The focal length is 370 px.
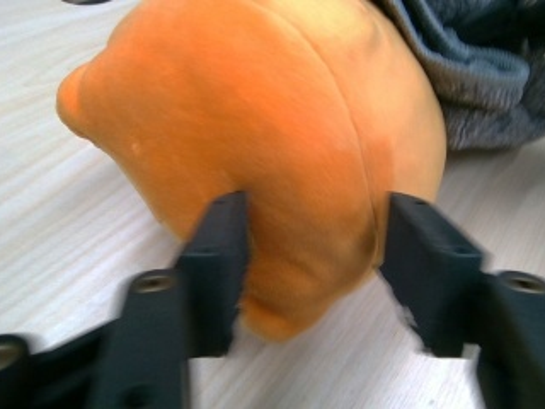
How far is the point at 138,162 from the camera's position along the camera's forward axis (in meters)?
0.11

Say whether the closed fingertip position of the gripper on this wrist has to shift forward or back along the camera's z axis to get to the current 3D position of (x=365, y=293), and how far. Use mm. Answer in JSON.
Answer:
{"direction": "forward", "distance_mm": 46}

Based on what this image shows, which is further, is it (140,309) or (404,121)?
(404,121)

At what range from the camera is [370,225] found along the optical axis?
10.1 centimetres

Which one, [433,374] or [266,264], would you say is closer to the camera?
[266,264]

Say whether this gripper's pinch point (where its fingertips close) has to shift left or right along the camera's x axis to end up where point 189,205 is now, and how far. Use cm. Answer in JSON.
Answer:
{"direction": "left", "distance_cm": 3.8}

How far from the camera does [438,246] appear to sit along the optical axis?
0.07 m

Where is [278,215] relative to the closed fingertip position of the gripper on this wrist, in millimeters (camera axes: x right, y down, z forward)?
(-12, -5, -15)

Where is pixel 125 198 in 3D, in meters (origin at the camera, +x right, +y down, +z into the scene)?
(-0.071, -0.003, 0.180)

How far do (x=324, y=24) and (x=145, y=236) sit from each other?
0.12m

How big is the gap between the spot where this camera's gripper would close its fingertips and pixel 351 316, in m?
0.06

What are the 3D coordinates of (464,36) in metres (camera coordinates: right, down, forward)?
(0.084, -0.073, 0.157)

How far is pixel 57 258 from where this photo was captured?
15.8cm

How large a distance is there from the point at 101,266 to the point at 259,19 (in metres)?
0.12

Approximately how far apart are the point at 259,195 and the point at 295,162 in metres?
0.02

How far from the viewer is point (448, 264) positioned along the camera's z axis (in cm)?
6.9

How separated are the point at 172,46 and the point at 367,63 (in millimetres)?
59

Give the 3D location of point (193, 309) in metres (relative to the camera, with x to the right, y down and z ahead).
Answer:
(-0.016, 0.021, 0.075)

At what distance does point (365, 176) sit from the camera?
96 mm

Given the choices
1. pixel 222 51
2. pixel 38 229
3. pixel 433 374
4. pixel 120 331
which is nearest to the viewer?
pixel 120 331

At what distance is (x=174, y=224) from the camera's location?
0.394 ft

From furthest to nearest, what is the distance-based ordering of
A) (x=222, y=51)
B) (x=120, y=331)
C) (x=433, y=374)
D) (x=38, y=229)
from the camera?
1. (x=38, y=229)
2. (x=433, y=374)
3. (x=222, y=51)
4. (x=120, y=331)

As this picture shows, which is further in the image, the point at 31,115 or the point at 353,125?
the point at 31,115

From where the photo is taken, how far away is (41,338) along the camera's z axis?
0.454ft

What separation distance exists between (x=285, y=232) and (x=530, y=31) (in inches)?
4.99

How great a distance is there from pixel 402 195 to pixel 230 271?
0.05 meters

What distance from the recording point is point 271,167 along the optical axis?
3.92 inches
